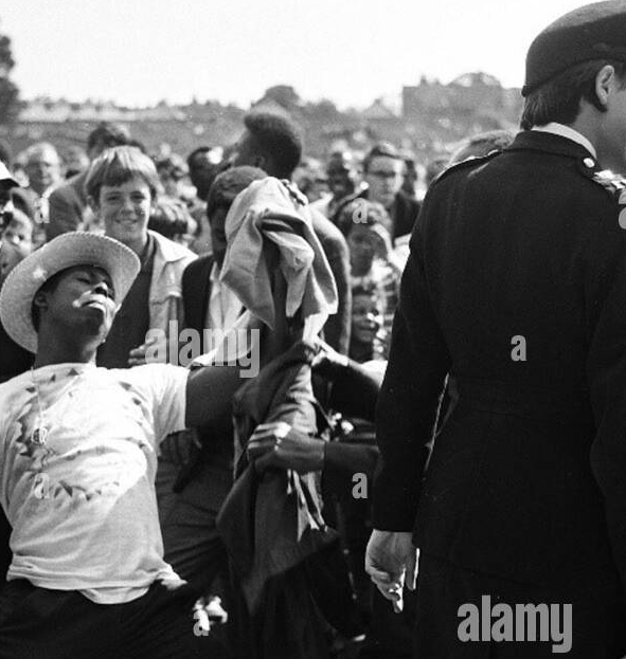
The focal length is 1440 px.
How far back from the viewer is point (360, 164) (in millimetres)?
17460

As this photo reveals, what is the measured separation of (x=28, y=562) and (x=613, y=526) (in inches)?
58.5

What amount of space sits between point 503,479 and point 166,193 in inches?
505

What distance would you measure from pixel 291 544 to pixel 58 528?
666 mm

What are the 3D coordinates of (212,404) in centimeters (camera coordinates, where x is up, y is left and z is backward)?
(-20, 27, -382)

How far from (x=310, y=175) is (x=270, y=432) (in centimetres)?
1210

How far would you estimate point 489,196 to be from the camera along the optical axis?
2.81 meters

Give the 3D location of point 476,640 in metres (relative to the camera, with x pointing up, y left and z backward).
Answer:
(-0.59, -0.31, -2.75)

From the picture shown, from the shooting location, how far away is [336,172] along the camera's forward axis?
12838 millimetres

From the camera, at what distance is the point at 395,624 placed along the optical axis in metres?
3.38

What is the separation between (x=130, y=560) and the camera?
11.2 feet

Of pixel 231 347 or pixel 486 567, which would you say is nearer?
pixel 486 567

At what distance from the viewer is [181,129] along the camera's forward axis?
66438 millimetres

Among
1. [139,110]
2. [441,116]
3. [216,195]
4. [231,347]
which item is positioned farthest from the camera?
[139,110]

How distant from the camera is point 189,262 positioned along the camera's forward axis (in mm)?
5350

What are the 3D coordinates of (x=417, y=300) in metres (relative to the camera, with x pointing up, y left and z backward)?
(0.06, -0.21, -2.97)

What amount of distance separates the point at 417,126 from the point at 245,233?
184 feet

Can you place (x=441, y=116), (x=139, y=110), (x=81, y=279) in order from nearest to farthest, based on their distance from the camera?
(x=81, y=279) < (x=441, y=116) < (x=139, y=110)

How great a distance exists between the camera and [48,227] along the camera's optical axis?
6853 mm

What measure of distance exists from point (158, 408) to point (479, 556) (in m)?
1.24

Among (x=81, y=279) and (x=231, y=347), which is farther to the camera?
(x=231, y=347)

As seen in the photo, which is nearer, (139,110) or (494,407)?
(494,407)

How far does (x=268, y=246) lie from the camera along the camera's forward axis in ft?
13.2
